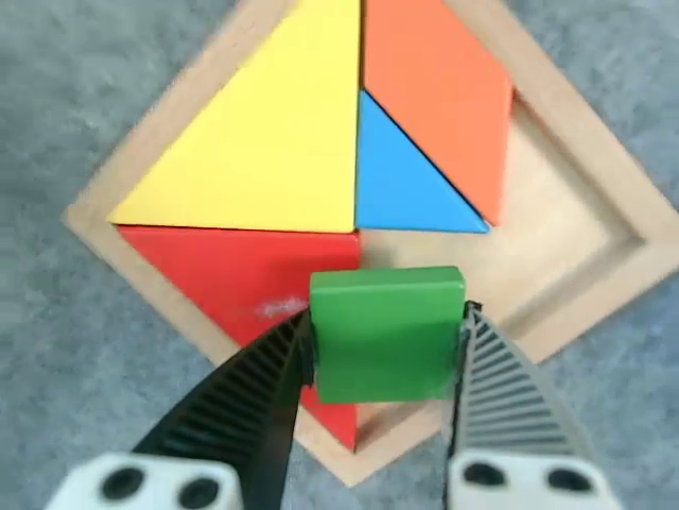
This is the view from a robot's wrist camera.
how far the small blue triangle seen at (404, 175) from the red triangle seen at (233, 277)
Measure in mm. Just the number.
55
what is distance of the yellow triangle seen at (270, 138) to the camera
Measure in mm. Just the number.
125
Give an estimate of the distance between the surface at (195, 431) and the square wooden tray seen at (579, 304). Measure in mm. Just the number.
100
